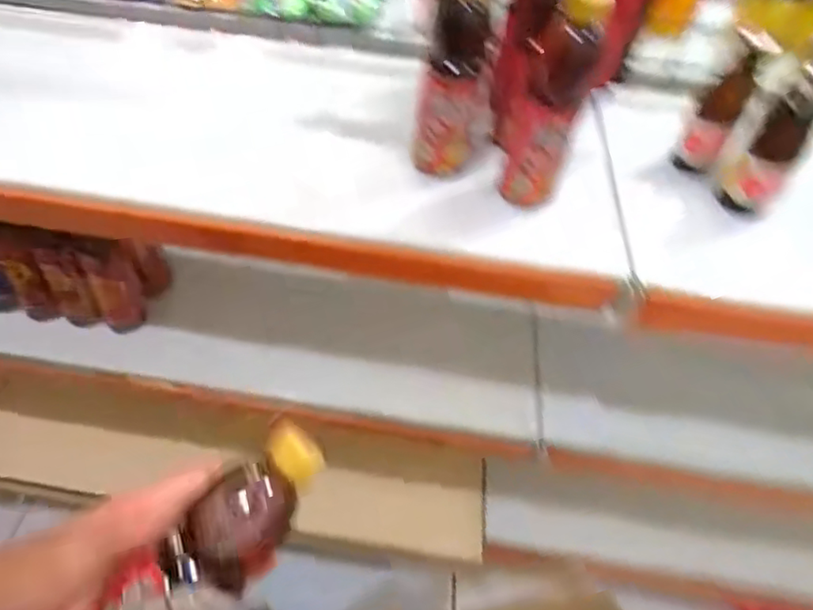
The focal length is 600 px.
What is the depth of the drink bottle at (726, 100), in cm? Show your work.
Edge pixels: (763, 31), (685, 171)
True size ≈ 14.8 cm
Apparent size = √((763 - 685)² + (171 - 31)²) = 160 px
Distance = focal length × true size / apparent size = 600 × 14.8 / 160 = 55.5 cm
